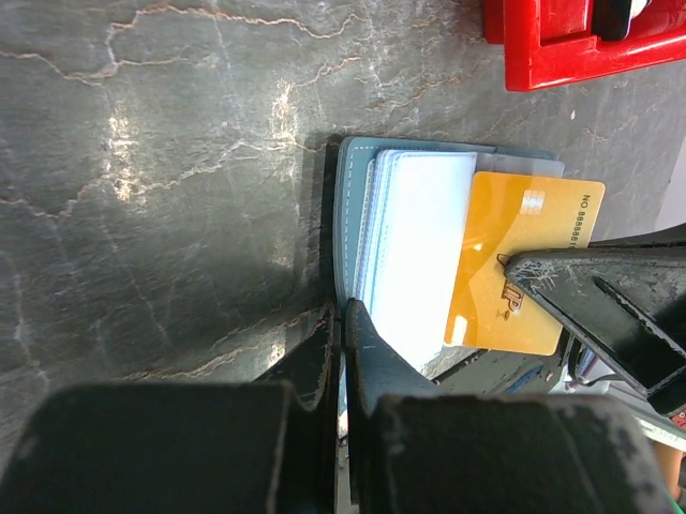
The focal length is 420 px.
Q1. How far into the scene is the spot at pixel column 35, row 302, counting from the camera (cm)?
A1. It's 8.9 cm away.

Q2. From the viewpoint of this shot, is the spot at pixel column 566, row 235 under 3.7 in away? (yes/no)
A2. no

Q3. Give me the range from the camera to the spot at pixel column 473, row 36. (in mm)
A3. Roughly 170 mm.

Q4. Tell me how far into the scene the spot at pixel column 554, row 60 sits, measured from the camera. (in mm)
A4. Somewhere near 142 mm.

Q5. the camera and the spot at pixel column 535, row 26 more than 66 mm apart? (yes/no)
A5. yes

